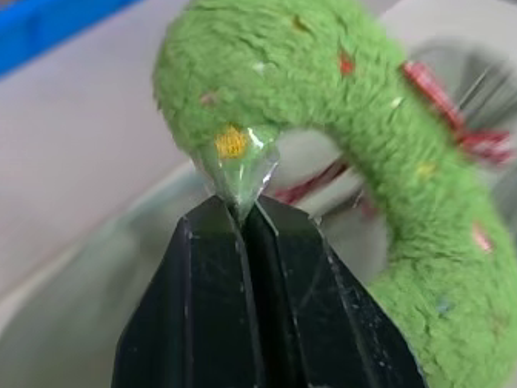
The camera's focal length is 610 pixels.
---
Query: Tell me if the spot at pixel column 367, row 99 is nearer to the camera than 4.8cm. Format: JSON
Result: {"estimate": false}
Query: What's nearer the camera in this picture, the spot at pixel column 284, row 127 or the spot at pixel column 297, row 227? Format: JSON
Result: {"estimate": "spot at pixel column 297, row 227"}
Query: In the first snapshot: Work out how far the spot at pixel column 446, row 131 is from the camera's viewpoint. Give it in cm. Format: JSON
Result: {"estimate_cm": 12.7}
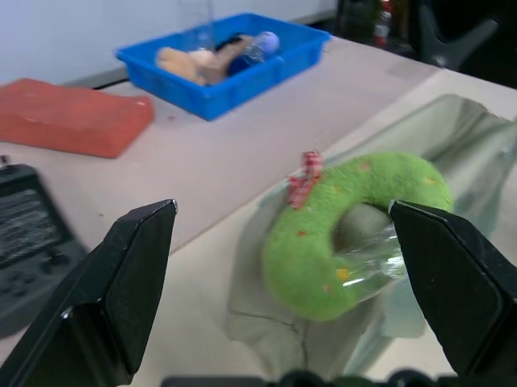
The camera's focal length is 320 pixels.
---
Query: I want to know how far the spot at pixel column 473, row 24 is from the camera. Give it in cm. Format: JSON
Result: {"estimate_cm": 89.0}
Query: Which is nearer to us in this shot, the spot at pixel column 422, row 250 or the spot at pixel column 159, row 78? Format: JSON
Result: {"estimate": "spot at pixel column 422, row 250"}
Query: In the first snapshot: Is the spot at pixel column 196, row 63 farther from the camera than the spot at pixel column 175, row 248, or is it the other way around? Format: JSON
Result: {"estimate": "spot at pixel column 196, row 63"}
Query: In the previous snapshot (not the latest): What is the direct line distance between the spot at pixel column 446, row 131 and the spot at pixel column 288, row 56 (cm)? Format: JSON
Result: {"estimate_cm": 4.0}
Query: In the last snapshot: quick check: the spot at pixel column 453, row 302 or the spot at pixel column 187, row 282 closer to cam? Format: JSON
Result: {"estimate": "spot at pixel column 453, row 302"}
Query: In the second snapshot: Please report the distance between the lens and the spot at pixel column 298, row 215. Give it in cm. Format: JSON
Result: {"estimate_cm": 14.7}
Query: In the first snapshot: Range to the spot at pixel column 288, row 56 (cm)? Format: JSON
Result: {"estimate_cm": 10.7}
